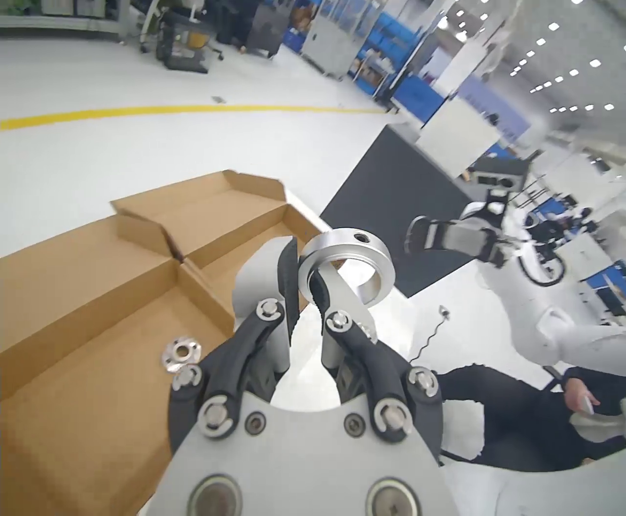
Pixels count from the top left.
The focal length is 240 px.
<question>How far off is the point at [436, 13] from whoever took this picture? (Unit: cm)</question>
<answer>~446 centimeters.</answer>
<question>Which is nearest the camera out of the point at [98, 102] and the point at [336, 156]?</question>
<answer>The point at [98, 102].</answer>
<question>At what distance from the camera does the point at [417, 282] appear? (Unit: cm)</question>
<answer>~132 centimeters.</answer>
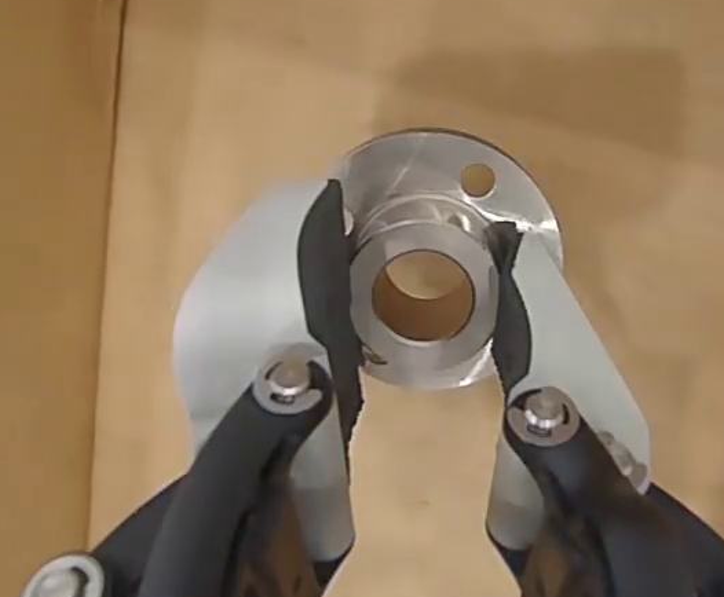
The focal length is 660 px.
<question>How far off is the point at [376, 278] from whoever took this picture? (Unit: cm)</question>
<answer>~12 centimeters.</answer>
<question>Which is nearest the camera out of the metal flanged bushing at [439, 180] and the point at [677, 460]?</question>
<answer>The metal flanged bushing at [439, 180].</answer>
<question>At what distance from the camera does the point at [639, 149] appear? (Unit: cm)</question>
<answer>~14 centimeters.</answer>
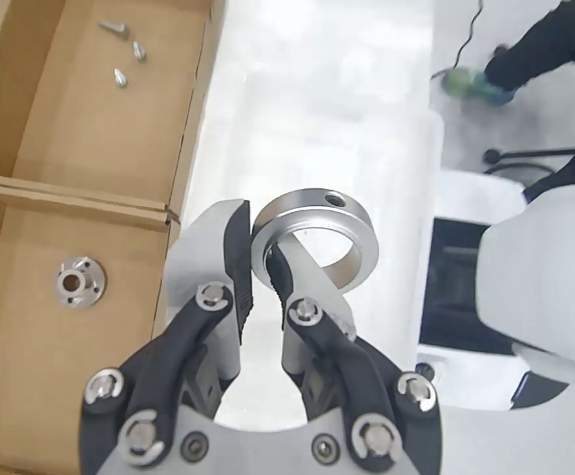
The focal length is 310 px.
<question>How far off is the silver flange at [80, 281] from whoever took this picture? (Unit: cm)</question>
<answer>~32 centimeters.</answer>
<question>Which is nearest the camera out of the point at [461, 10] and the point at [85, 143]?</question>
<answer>The point at [85, 143].</answer>
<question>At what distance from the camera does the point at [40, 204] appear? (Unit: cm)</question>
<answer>~29 centimeters.</answer>
